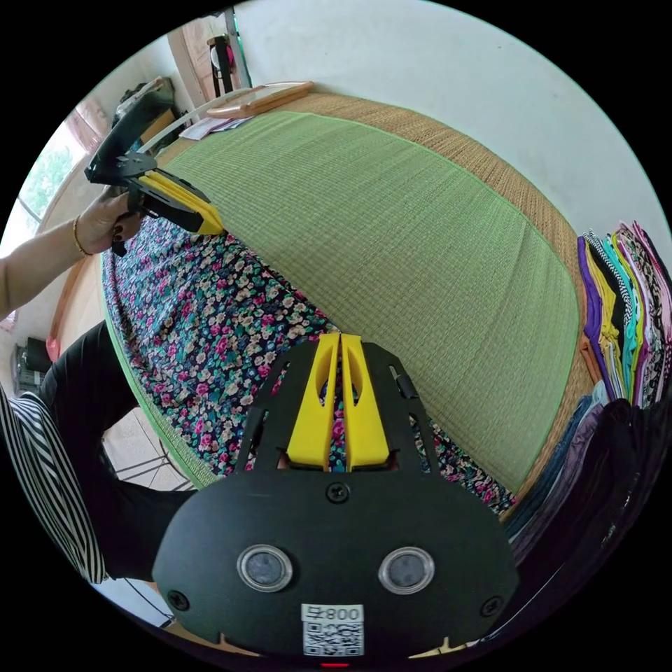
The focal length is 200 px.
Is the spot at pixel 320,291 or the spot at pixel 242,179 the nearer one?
the spot at pixel 320,291
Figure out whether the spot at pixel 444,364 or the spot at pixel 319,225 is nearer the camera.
Closer: the spot at pixel 444,364
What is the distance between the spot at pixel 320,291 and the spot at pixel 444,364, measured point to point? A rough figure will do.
240 millimeters or so.
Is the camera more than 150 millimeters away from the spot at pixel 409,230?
Yep
